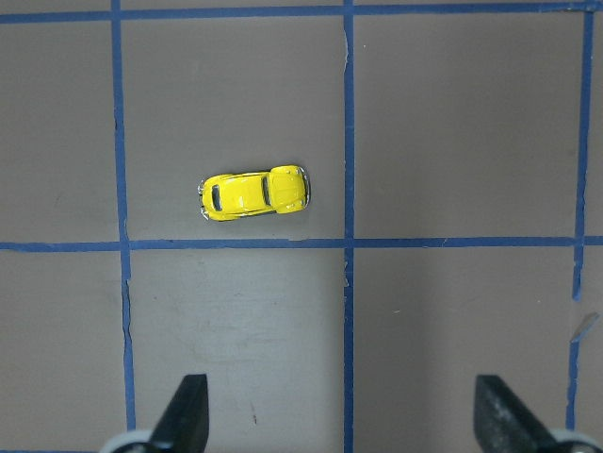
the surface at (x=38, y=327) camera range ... 478 mm
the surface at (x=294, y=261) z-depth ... 467 mm
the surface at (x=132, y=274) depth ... 472 mm
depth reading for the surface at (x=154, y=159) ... 461 mm
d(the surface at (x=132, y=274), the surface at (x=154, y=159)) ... 125 mm
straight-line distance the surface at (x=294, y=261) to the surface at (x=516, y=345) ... 256 mm
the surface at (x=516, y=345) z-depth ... 469 mm
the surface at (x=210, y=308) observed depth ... 473 mm
